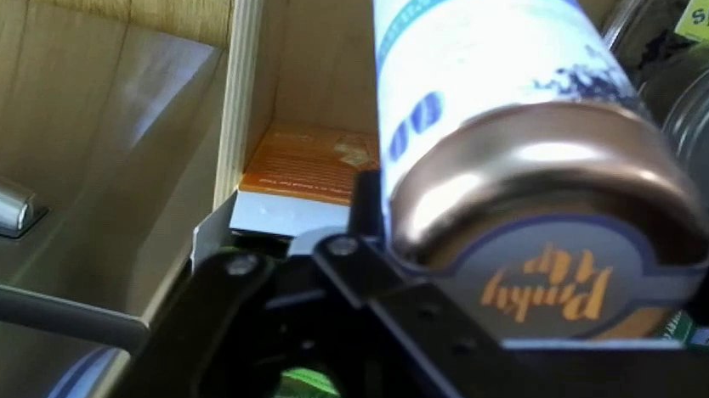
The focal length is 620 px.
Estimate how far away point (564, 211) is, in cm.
11.4
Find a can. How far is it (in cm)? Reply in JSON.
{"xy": [548, 220], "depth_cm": 11.5}
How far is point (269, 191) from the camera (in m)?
0.279
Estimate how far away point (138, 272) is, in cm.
36.1
